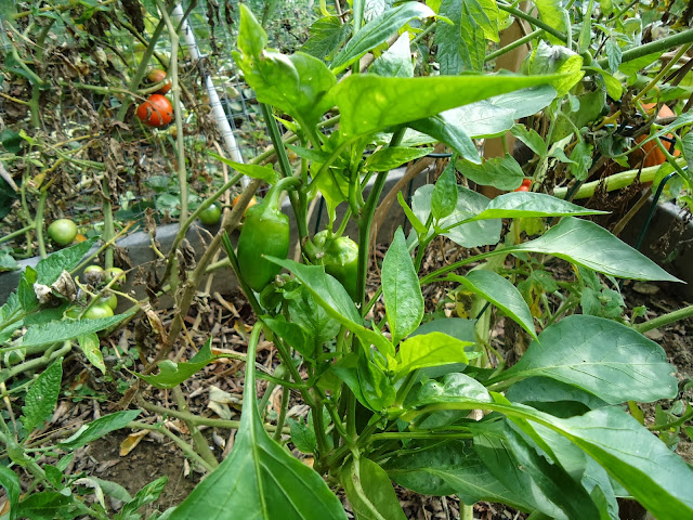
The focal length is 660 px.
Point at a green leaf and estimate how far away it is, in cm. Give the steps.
Location: (428, 91)
Endpoints: (339, 108), (562, 76)
Size in pixels = √((562 - 339)² + (108 - 76)²) = 225 px
True size ≈ 13.0 cm
Depth = focal length × true size / size in pixels = 660 × 13.0 / 225 = 38.1 cm
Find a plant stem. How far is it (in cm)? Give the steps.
Location: (367, 223)
Endpoints: (358, 306), (400, 128)
Size in pixels = √((400 - 358)² + (306 - 128)²) = 183 px
True size ≈ 14.8 cm
Depth = focal length × true size / size in pixels = 660 × 14.8 / 183 = 53.4 cm
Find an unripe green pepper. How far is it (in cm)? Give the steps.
Location: (264, 238)
Endpoints: (251, 288), (282, 179)
Size in pixels = √((282 - 251)² + (288 - 179)²) = 113 px
True size ≈ 8.6 cm
Depth = focal length × true size / size in pixels = 660 × 8.6 / 113 = 50.2 cm
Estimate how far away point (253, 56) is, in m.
0.409
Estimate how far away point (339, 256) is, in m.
0.554
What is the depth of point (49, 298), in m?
0.674
